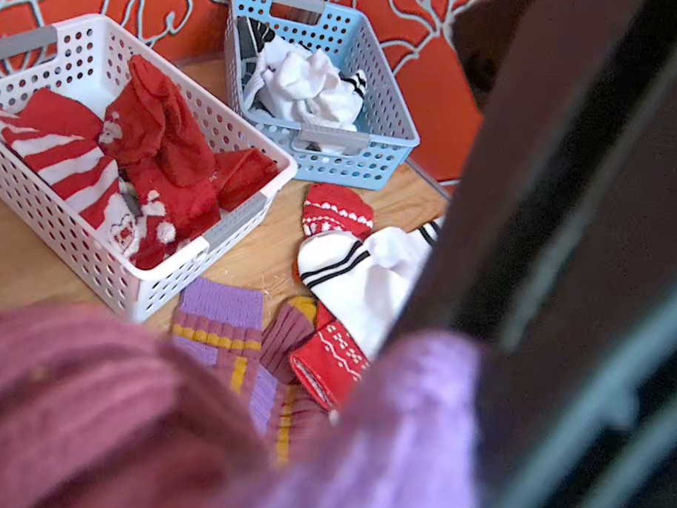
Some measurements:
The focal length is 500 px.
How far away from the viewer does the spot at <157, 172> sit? 44.3 cm
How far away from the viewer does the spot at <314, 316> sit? 47.8 cm
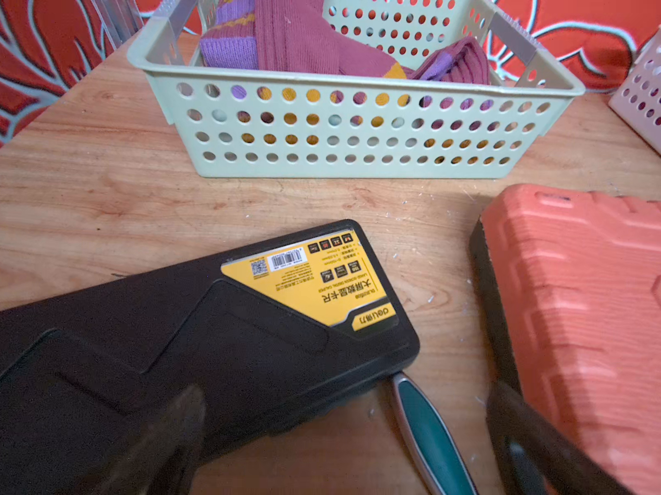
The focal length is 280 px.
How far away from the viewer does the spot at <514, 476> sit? 8.0 cm
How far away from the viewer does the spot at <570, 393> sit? 10.4 cm
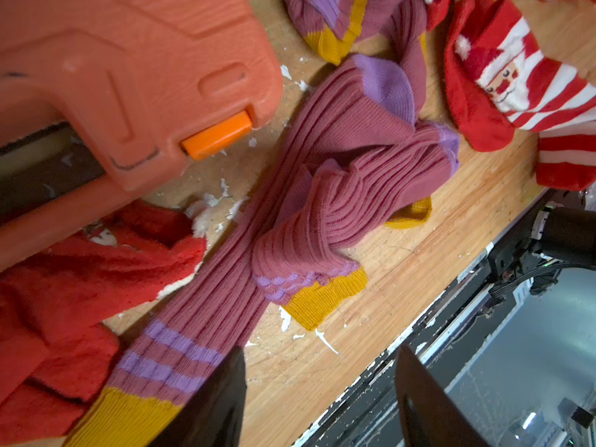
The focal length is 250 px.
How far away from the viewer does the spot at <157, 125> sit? 10.7 cm
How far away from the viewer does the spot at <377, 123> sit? 17.3 cm
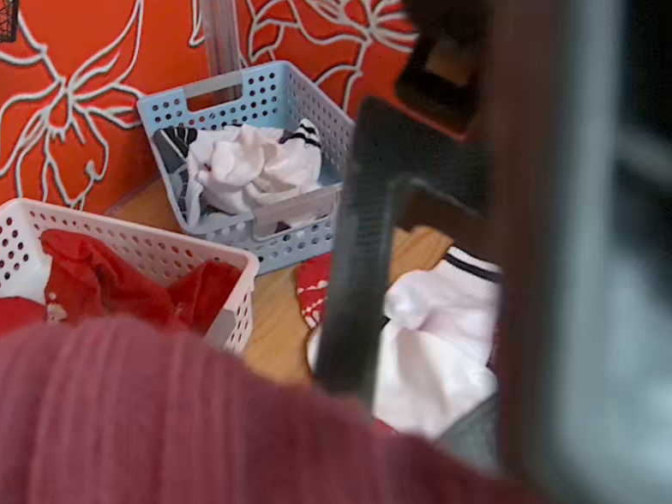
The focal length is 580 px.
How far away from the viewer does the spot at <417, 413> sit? 43.7 cm
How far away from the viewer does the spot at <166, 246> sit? 51.0 cm
